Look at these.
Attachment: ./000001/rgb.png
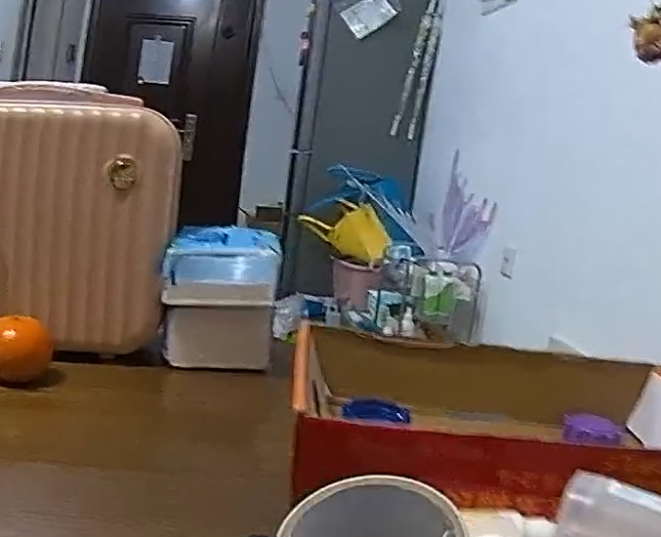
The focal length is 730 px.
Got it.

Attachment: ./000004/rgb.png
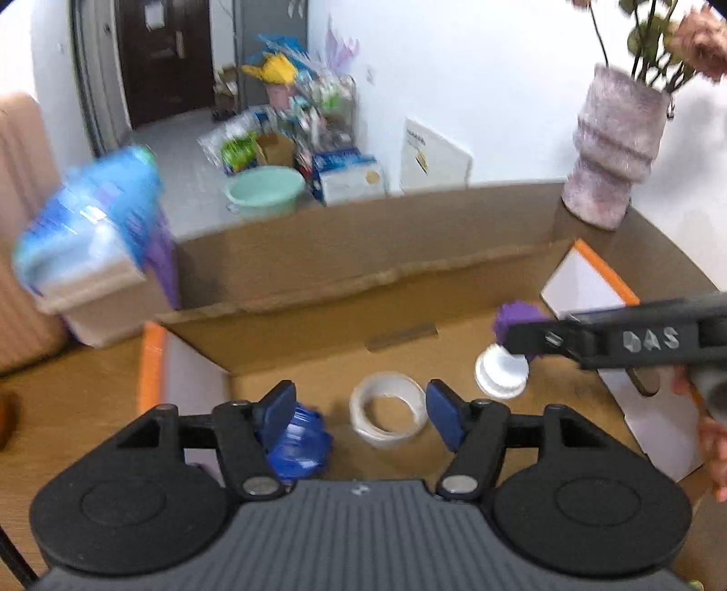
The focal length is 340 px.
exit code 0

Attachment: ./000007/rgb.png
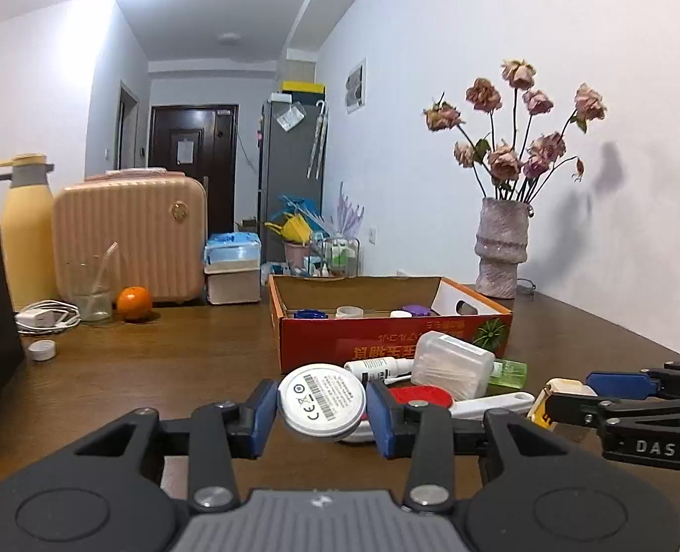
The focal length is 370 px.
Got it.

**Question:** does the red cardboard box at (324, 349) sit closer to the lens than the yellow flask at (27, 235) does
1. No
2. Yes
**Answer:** 2

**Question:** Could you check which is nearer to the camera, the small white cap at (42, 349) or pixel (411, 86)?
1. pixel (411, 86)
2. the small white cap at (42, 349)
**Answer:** 2

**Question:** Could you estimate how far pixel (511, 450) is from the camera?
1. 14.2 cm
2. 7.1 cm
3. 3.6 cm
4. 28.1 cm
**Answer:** 2

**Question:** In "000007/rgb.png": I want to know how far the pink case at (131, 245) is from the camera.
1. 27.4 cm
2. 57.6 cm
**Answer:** 2

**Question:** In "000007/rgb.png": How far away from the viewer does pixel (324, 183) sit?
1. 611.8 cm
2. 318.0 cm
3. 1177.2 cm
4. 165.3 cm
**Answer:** 2

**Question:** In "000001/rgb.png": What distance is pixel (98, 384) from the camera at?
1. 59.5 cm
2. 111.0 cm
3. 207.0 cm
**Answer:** 1

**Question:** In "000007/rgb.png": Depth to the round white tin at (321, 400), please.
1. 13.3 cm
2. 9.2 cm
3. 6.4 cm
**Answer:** 1

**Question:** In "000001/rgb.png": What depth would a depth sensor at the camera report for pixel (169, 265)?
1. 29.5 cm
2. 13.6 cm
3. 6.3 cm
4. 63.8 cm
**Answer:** 4

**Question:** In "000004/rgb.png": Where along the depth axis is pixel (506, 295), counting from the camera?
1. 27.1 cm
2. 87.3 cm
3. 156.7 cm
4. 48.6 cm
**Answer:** 1

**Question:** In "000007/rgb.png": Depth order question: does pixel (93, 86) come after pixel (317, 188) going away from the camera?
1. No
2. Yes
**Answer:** 1

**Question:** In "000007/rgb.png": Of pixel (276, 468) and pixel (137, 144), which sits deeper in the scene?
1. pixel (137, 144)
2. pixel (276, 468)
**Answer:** 1

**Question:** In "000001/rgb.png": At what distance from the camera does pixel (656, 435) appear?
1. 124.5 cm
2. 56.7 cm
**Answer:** 2

